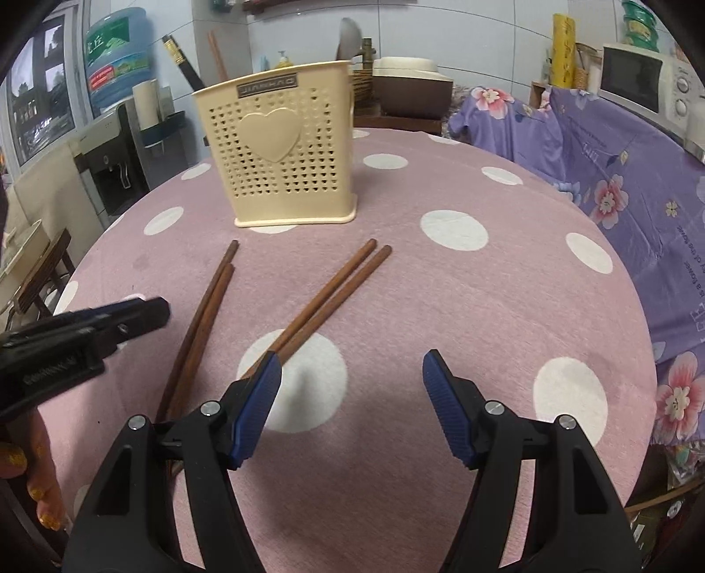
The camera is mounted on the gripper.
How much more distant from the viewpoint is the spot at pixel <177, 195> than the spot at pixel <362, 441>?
24.7 cm
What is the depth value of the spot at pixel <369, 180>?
33.3 cm
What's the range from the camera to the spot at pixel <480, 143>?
61.4 cm
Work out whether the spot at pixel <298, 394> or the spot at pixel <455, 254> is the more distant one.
the spot at pixel <455, 254>
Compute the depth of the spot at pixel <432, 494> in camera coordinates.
10.0 cm
